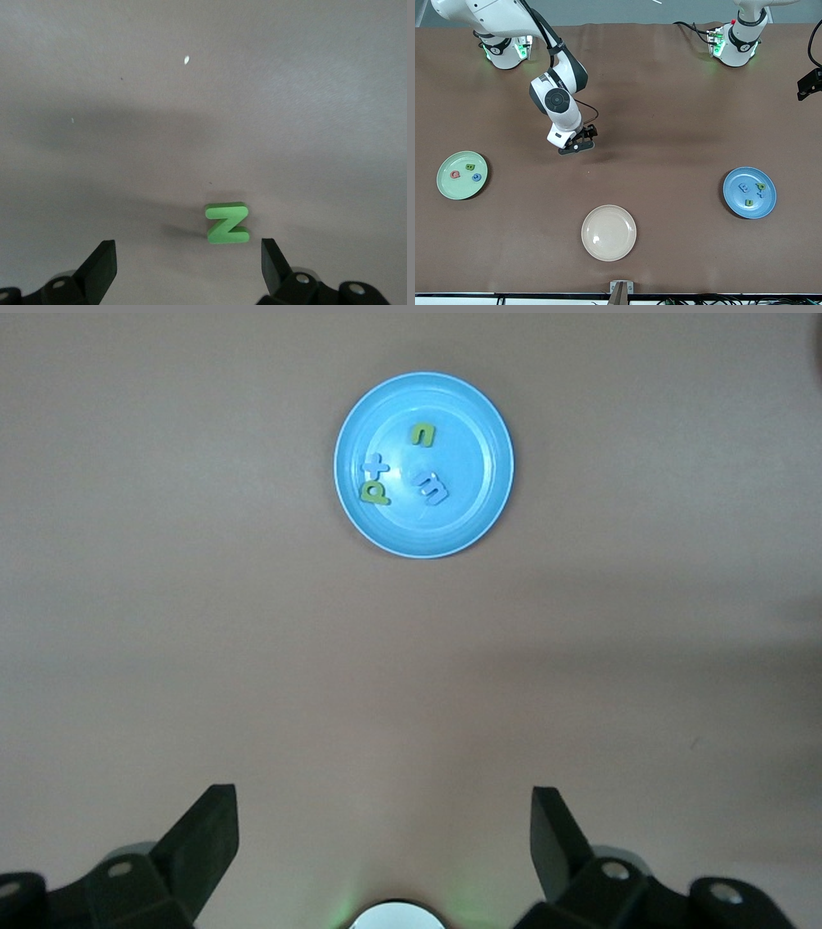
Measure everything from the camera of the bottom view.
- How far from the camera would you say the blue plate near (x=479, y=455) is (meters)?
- 0.562 m
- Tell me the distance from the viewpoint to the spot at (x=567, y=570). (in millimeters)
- 591 mm
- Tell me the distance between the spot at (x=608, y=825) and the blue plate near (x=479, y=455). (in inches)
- 19.8 in
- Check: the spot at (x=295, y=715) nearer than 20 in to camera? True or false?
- false
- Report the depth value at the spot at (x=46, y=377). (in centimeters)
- 57.2 cm
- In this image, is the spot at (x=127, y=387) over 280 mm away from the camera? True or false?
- true
